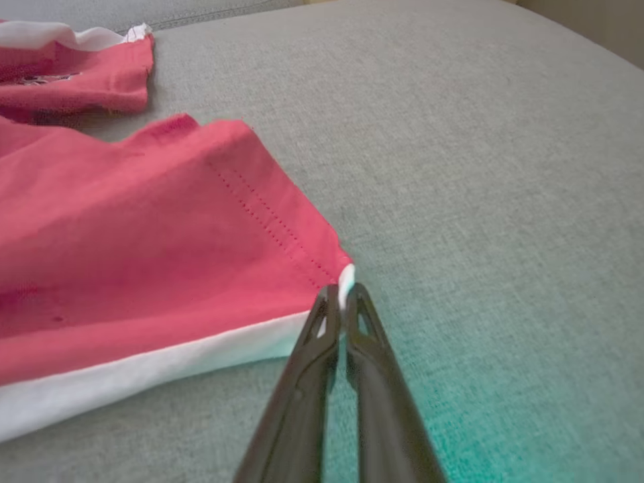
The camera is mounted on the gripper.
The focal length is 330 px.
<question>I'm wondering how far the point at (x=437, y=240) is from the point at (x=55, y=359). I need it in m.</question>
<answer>approx 0.136 m</answer>
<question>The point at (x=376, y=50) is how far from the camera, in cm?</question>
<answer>Around 23.0 cm.</answer>
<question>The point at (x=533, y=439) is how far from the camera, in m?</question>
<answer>0.089 m from the camera.</answer>
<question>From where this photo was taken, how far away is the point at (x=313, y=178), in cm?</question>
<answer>Around 15.2 cm.</answer>
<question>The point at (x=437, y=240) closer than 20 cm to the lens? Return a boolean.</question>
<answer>true</answer>
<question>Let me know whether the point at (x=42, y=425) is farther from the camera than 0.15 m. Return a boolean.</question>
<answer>false</answer>
